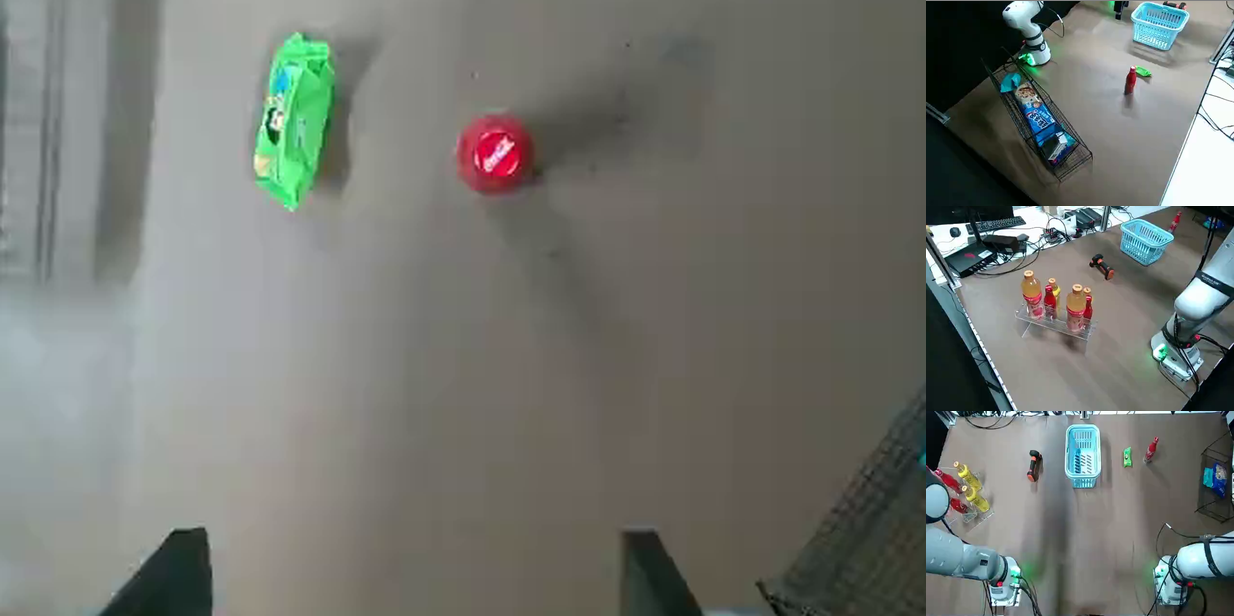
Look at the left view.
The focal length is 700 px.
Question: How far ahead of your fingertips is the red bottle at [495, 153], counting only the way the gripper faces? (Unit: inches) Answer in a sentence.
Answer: The forward offset of the red bottle at [495, 153] from the gripper's fingertips along the tool axis is 9.2 in.

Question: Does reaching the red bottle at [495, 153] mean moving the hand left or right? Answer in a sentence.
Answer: In this image, the red bottle at [495, 153] sits on the gripper's right.

